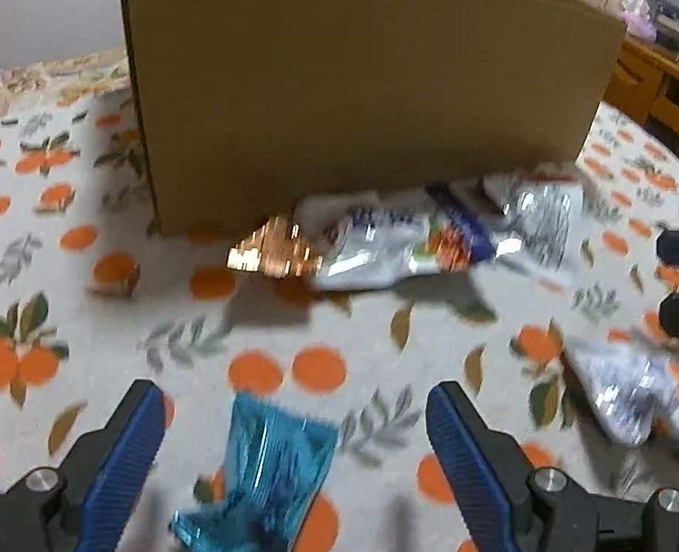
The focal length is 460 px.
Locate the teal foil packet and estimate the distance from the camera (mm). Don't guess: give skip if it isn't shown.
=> x=258, y=503, 115 mm
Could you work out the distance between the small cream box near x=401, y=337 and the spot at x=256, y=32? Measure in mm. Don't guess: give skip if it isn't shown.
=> skip
